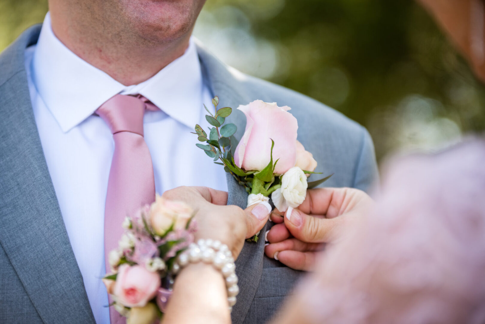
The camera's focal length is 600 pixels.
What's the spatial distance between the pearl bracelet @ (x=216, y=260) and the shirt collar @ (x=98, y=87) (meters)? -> 0.276 m
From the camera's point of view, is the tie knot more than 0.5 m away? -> Yes
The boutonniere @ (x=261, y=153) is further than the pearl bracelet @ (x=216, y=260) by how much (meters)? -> 0.084 m
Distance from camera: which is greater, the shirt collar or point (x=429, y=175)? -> The shirt collar
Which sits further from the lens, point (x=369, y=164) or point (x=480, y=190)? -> Point (x=369, y=164)
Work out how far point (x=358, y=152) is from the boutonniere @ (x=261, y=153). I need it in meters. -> 0.238 m
